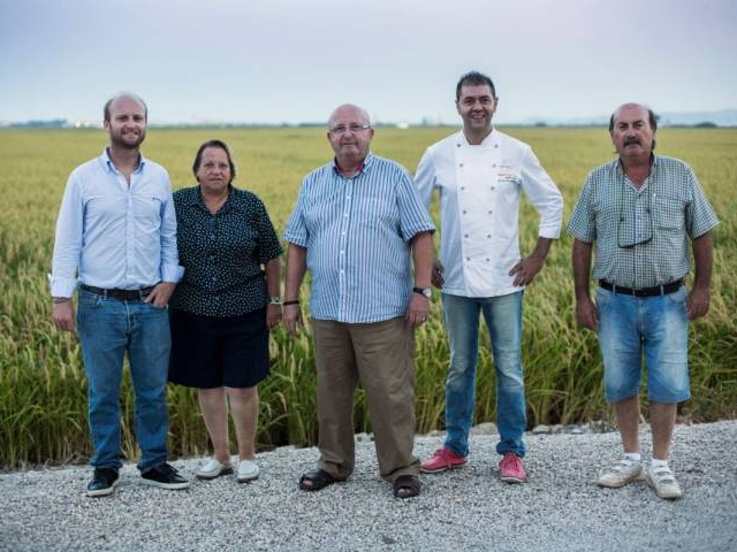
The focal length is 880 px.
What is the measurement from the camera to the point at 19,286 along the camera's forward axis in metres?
9.30

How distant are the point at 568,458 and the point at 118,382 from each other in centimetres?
274

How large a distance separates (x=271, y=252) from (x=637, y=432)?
7.59 ft

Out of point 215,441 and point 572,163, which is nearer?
point 215,441

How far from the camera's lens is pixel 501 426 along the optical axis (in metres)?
5.07

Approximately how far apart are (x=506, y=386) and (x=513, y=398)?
0.08m

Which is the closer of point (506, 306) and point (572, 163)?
point (506, 306)

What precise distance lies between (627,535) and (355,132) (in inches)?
95.5

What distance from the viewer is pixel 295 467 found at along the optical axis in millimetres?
5411

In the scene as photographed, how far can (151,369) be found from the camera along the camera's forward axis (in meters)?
4.86

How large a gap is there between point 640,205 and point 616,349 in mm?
790

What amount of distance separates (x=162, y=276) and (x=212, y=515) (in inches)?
52.1

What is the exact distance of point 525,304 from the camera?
26.0ft

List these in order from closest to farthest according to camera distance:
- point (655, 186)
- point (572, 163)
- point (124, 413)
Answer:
point (655, 186) → point (124, 413) → point (572, 163)

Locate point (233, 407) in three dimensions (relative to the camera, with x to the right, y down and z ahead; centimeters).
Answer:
(-79, 77, 509)

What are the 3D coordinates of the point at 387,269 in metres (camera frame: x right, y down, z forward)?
(0.10, -0.03, 4.73)

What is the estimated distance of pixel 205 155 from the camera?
4822mm

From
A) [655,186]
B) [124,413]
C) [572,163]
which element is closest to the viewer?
[655,186]

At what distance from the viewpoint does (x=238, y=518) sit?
179 inches

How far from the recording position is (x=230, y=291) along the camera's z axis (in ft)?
16.0

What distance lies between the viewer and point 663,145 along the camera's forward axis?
29.5 m

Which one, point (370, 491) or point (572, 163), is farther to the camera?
point (572, 163)

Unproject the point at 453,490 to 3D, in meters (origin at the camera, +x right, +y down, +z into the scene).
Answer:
(0.47, 1.20, 4.88)
